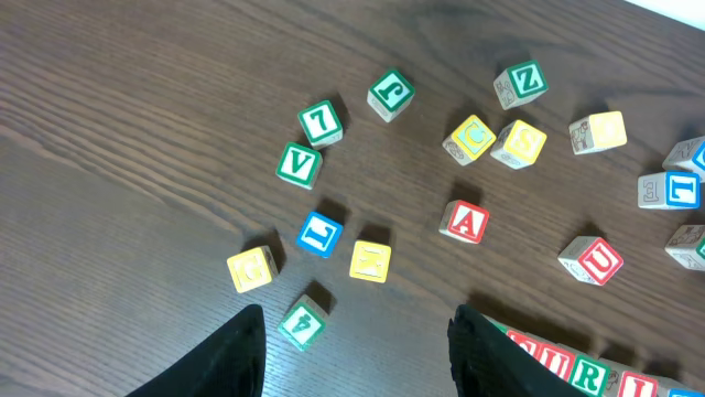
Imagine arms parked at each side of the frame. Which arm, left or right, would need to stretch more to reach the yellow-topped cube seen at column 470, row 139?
left
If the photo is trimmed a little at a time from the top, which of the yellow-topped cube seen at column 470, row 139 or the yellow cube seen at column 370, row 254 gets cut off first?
the yellow-topped cube
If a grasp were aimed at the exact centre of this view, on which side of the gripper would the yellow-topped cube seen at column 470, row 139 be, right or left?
right
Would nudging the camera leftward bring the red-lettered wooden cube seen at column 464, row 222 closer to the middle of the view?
no
